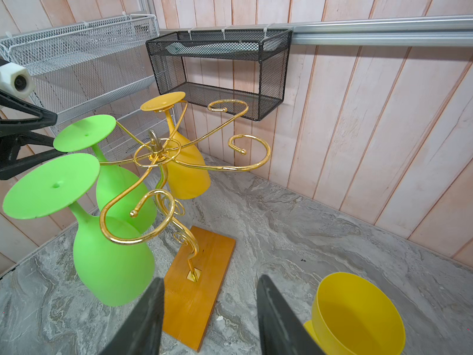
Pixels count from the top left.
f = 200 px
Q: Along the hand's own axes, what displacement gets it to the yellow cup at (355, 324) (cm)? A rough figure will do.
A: 20 cm to the right, 20 cm down, 10 cm forward.
